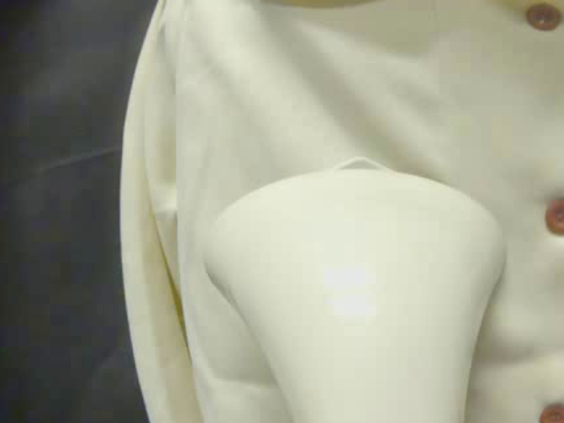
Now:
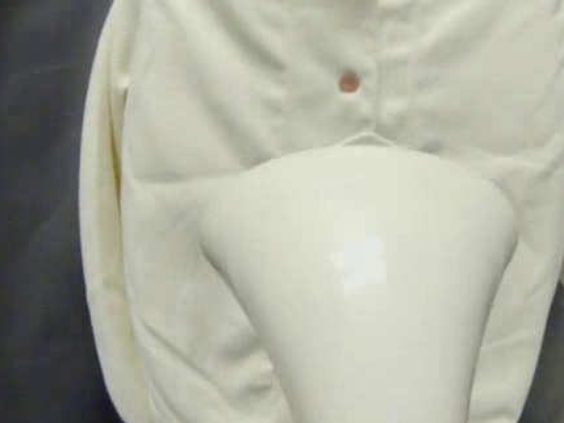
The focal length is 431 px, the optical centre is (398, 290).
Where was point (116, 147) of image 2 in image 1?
[178, 308]
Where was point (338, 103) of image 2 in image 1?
[553, 250]
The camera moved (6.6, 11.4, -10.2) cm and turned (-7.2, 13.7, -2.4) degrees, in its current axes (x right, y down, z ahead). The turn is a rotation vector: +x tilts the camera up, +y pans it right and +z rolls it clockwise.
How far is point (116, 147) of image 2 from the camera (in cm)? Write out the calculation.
Match in image 1: (178, 308)
Lens distortion: too large to triangulate
Estimated depth ≈ 27.7 cm
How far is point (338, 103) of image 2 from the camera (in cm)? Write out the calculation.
Match in image 1: (553, 250)
Lens distortion: too large to triangulate
Estimated depth ≈ 27.7 cm
